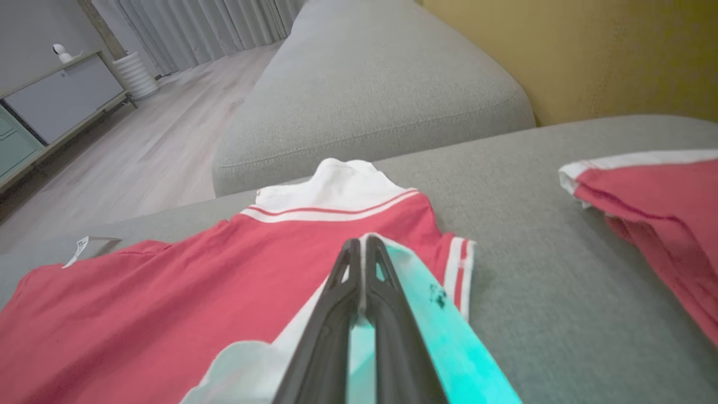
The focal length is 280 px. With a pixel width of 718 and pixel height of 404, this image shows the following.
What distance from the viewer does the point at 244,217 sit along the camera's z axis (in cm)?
23.3

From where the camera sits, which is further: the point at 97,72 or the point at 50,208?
the point at 97,72

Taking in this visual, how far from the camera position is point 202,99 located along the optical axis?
205.7cm

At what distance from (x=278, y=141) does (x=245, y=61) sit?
110.53 inches

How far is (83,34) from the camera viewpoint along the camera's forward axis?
2233 mm

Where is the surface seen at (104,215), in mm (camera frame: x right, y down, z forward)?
(-1099, -38, 1158)

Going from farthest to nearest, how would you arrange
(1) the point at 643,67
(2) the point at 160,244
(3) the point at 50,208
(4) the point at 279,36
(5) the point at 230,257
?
(4) the point at 279,36
(3) the point at 50,208
(1) the point at 643,67
(2) the point at 160,244
(5) the point at 230,257

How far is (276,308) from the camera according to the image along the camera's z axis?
16.7 centimetres

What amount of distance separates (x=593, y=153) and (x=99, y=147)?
105.48 inches

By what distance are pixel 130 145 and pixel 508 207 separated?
2242mm

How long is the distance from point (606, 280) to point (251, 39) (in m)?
3.806

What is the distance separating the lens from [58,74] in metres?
1.773

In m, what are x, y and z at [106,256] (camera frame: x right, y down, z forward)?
(-0.222, 0.028, 0.235)

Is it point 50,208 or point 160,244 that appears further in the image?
point 50,208

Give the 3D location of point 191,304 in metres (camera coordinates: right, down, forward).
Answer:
(-0.113, 0.054, 0.184)

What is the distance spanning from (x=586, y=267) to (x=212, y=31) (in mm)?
3954

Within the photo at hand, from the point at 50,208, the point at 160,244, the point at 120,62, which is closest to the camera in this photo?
the point at 160,244

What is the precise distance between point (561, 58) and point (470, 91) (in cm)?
12.9

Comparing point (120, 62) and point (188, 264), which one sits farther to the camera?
point (120, 62)

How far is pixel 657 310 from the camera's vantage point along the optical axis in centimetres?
13.0

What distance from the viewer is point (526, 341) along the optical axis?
134 mm

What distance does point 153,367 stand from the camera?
0.165 metres

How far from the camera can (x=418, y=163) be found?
0.905 feet
